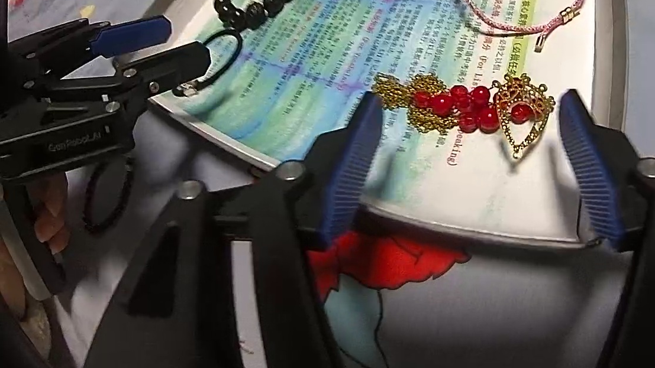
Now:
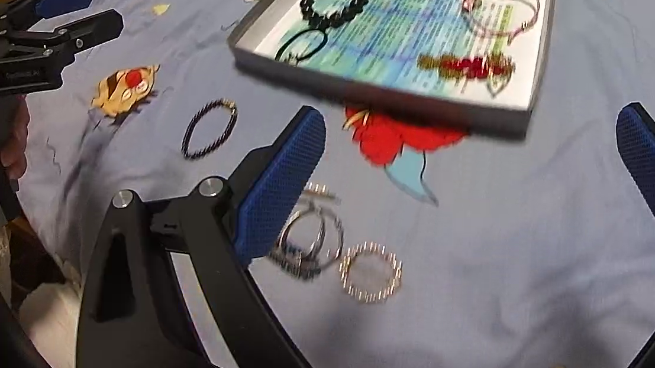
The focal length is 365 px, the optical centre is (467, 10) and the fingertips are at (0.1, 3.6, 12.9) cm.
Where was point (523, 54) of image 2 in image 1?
[566, 70]
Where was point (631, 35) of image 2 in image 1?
out of view
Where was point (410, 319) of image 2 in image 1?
out of view
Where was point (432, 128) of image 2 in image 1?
[395, 244]
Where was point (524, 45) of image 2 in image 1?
[567, 53]
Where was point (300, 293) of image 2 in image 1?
out of view
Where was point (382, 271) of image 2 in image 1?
out of view
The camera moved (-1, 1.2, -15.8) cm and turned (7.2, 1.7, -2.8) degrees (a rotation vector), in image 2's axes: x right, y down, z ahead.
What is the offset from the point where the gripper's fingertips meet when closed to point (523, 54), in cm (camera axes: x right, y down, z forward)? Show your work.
Match in image 1: (566, 70)
Lens distortion: small
Without the rotation = (566, 70) rotated by (-7.2, -1.7, 2.8) degrees = (553, 122)
Disparity in y = 122 - 54 = 68 px
Pixels from centre = 122 - 10 = 112 px
Depth = (focal length * move down - pixels from centre * move ahead) / disparity = (365 * 1.2 - 112 * (-15.8)) / 68 = (438 - (-1769.6)) / 68 = 2207.6 / 68 = 32.5 cm
Right of the camera = (x - centre x) * depth / focal length = (523 - 467) * 32.5 / 365 = 5.0 cm
Down from the camera = (y - centre y) * depth / focal length = (54 - 10) * 32.5 / 365 = 3.9 cm
From the fingertips = (right, down, depth) - fingertips = (5.0, 3.9, 32.5) - (0.1, 3.6, 12.9) = (4.9, 0.3, 19.6) cm
Between the fingers? no
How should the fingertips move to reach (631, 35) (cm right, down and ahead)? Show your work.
Match in image 1: out of view, so can't triangulate
Depth by eye ~ 33.1 cm
Right of the camera ~ 16.1 cm
Down from the camera ~ 2.5 cm
From the fingertips = (right, down, depth) - fingertips = (16.1, 2.5, 33.1) - (0.1, 3.6, 12.9) = (16.0, -1.1, 20.2) cm
Between the fingers? no
